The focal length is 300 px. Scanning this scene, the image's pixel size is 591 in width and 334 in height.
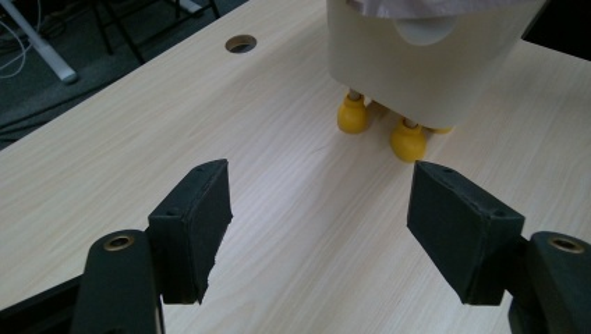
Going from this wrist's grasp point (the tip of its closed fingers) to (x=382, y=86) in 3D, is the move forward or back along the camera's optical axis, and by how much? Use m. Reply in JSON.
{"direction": "forward", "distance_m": 0.145}

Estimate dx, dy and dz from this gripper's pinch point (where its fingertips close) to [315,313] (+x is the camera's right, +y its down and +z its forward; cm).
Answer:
(0.7, 11.4, 13.5)

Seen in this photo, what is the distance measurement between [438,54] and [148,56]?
1.625 meters

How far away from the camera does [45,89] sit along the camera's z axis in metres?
1.419

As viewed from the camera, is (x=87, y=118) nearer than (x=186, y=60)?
Yes

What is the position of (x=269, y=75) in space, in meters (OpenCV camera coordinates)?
(-0.036, -0.128, 0.422)

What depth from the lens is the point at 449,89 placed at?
223 millimetres

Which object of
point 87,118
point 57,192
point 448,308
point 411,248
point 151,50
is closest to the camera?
point 448,308

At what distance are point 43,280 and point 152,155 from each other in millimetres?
155

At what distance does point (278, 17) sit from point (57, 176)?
0.394m

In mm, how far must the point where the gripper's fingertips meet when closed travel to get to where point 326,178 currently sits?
209

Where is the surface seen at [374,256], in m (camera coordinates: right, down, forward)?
(0.071, 0.081, 0.272)

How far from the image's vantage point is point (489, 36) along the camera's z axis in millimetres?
185

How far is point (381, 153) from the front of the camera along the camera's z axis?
0.336 meters

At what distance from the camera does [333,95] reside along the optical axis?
1.287ft

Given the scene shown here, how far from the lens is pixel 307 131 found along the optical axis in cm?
36.0

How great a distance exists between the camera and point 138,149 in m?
0.358

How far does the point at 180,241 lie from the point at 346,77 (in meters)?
0.244

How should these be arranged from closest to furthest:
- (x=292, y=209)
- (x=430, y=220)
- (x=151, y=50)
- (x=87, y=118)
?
1. (x=430, y=220)
2. (x=292, y=209)
3. (x=87, y=118)
4. (x=151, y=50)

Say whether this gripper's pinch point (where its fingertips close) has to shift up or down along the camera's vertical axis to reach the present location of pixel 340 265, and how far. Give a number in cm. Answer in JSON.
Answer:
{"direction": "down", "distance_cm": 8.0}

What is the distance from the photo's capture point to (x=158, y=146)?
0.359m

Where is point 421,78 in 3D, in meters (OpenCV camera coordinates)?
(0.095, -0.067, 0.227)

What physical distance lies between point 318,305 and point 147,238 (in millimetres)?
215

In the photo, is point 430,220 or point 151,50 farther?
point 151,50

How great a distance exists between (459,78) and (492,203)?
0.172 metres

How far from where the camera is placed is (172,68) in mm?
444

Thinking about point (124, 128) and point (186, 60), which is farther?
point (186, 60)
